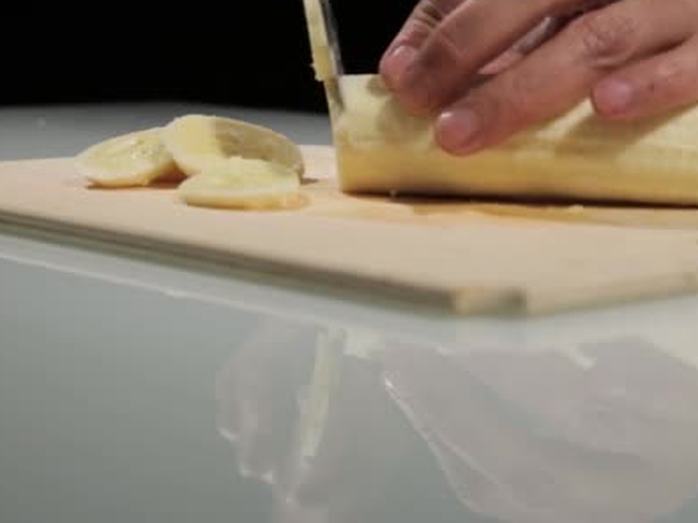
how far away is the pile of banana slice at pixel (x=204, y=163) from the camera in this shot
About 0.555 metres.
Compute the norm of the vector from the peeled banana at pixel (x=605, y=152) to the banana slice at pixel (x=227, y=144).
Best guess: 0.106 metres.
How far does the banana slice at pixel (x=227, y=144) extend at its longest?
About 0.036 metres.
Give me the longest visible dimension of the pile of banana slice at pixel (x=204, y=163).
My estimate is 0.057 metres.
